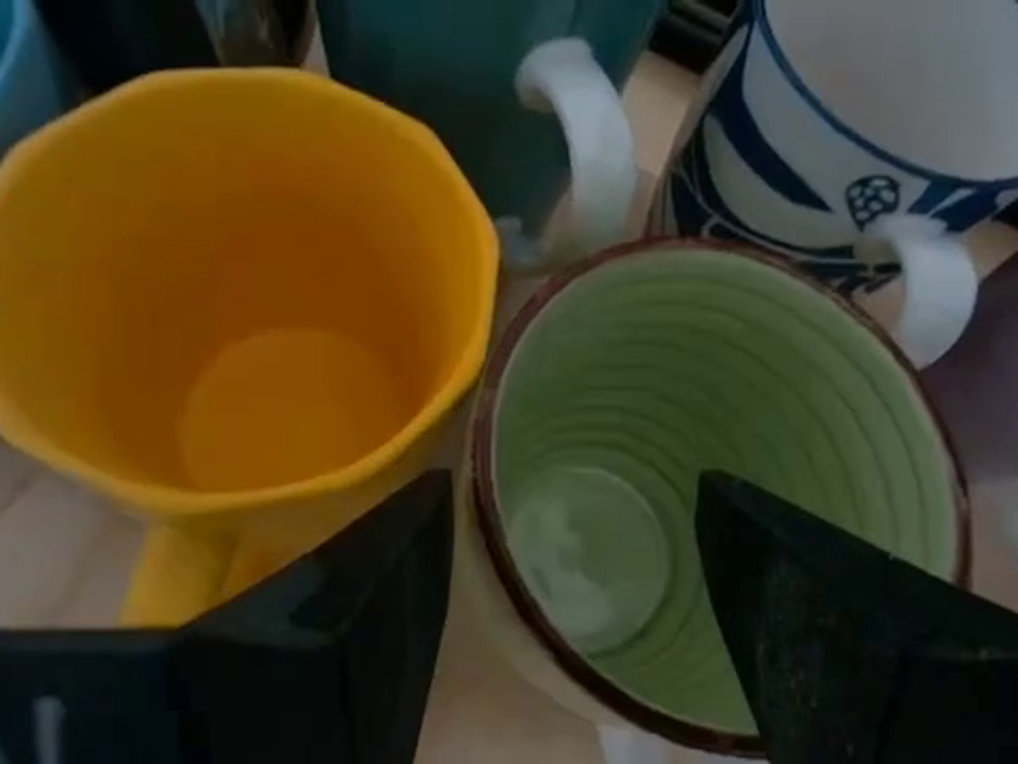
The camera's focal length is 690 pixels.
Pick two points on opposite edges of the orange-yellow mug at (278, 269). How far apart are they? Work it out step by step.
Actual span ≈ 9.0 cm
Endpoints: (18, 444), (448, 157)
Span in pixels = √((448 - 18)² + (444 - 157)²) = 517 px
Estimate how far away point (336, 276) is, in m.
0.187
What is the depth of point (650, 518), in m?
0.191
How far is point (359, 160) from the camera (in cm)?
15.0
